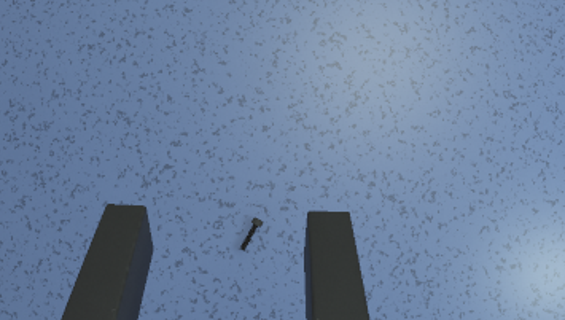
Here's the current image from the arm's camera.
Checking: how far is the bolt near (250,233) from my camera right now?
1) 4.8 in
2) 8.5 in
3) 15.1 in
3
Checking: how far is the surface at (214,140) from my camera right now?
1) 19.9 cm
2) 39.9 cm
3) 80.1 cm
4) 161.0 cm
2
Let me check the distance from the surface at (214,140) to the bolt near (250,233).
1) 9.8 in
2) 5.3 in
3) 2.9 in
3
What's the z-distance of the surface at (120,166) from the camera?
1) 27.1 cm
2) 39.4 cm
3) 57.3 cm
2
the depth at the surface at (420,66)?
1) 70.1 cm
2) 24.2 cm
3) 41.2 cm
3
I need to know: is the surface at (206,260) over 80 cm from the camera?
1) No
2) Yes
1
